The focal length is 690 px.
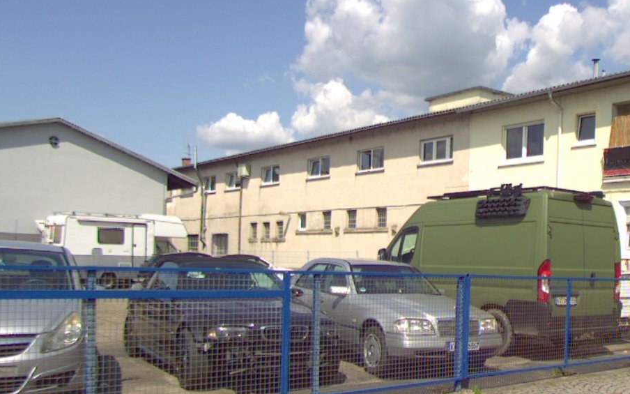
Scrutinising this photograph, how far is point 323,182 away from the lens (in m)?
34.6

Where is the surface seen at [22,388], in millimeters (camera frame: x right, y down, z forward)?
(-2296, 1460, 5627)

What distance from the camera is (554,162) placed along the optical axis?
23.2m

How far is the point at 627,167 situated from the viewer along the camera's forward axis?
20.7m

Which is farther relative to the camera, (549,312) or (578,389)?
(549,312)

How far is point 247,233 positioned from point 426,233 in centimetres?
2907

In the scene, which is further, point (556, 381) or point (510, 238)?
point (510, 238)

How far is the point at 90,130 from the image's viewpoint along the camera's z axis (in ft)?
112

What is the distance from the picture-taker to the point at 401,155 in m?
29.8

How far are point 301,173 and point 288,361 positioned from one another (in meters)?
30.3

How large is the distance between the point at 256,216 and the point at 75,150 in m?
10.2

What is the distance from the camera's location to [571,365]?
30.1 feet

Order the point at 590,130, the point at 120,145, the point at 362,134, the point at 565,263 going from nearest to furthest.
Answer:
the point at 565,263 < the point at 590,130 < the point at 362,134 < the point at 120,145

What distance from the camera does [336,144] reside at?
3389cm

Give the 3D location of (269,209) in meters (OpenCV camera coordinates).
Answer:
(-2.42, 0.71, 38.63)

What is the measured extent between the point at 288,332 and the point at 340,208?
27.2 meters

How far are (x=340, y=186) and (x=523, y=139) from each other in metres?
10.9

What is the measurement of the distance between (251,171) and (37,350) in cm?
3490

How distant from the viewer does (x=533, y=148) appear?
92.4 ft

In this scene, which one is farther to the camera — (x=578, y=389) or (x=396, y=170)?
(x=396, y=170)

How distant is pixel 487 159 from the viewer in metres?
25.8

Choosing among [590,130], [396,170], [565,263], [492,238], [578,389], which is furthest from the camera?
[396,170]

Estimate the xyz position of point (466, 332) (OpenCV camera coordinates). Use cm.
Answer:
(168, 144, 743)
